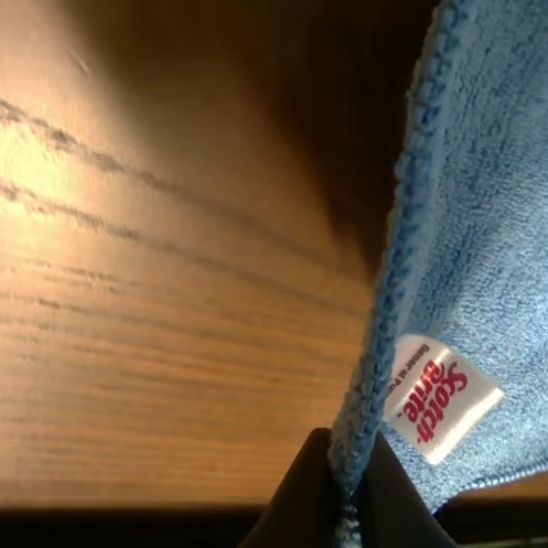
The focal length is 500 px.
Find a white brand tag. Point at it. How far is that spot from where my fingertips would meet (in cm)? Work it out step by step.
Where the fingertips would meet: pixel (332, 450), depth ≈ 9.5 cm
White brand tag: pixel (443, 393), depth ≈ 12.1 cm
Forward = object depth − fingertip depth = 12.1 − 9.5 = 2.6 cm
Right of the fingertips ≈ 2.7 cm
Down from the fingertips ≈ -0.5 cm
Total distance = √(forward² + right² + down²) = √(2.6² + 2.7² + (-0.5)²) = 3.8 cm
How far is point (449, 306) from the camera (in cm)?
11.0
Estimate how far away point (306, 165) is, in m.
0.097
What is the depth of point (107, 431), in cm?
13.6
